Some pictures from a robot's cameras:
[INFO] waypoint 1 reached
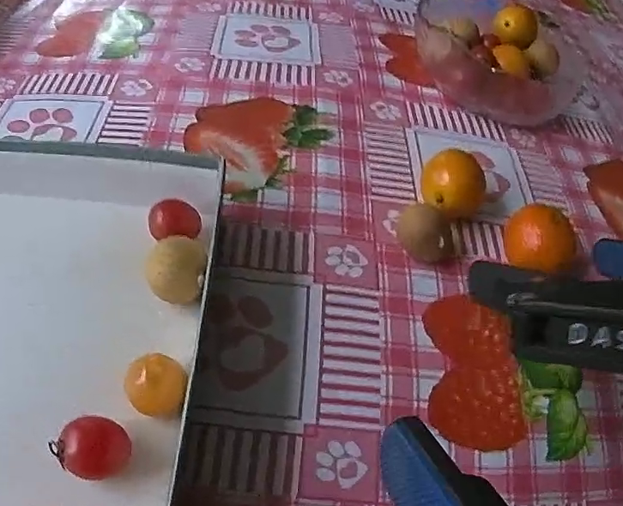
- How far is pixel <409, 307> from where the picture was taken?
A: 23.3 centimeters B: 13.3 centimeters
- A
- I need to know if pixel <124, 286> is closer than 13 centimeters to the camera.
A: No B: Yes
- A
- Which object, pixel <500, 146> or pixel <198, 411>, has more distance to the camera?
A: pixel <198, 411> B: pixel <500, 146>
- B
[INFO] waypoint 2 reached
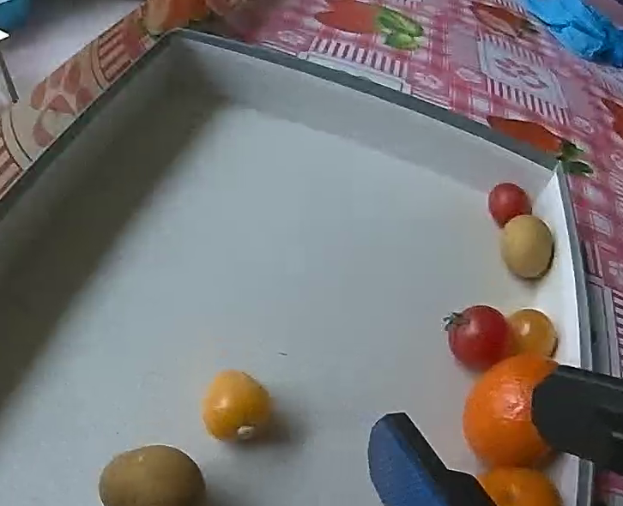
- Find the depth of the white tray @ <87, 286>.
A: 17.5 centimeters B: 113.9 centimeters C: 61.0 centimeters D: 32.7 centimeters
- A
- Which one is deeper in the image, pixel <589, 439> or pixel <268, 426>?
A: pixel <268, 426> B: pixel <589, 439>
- A
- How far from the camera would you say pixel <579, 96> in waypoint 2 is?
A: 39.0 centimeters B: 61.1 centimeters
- A
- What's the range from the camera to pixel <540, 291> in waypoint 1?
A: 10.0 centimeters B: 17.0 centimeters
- B
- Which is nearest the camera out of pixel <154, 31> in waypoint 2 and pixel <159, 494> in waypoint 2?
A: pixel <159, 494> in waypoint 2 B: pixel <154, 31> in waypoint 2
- A
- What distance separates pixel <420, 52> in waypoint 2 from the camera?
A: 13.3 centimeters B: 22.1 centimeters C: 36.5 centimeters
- C
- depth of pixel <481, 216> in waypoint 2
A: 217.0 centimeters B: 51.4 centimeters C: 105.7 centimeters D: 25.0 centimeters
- D
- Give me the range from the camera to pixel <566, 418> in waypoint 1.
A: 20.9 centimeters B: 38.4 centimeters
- A
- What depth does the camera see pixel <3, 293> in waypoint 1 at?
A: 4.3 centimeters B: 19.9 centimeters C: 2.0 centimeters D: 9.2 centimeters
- B
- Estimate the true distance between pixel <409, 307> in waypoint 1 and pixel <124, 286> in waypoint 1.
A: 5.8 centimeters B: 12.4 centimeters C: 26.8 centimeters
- B
